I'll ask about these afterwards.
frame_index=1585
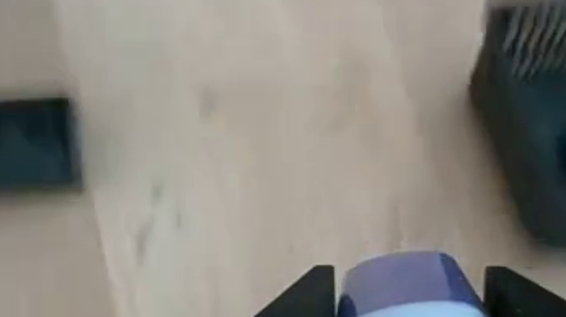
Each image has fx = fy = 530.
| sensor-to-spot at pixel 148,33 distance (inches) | 8.1 |
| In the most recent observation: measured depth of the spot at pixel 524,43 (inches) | 8.1 |
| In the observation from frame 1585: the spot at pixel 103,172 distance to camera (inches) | 7.5 |
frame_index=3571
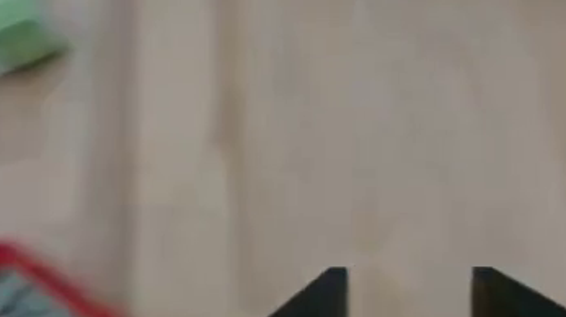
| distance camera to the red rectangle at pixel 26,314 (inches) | 8.4 |
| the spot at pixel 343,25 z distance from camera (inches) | 10.2 |
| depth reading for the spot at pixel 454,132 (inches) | 9.0 |
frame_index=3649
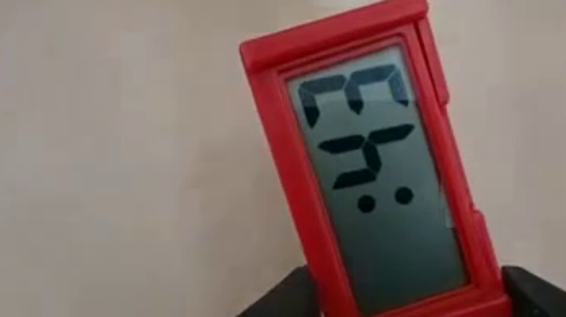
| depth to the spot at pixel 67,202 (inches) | 5.7 |
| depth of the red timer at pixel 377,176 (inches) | 3.8 |
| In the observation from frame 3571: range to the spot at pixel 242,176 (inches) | 9.3 |
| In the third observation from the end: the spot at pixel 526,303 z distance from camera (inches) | 3.2 |
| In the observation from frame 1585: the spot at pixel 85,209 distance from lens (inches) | 7.3 |
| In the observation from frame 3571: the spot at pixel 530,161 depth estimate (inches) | 8.5 |
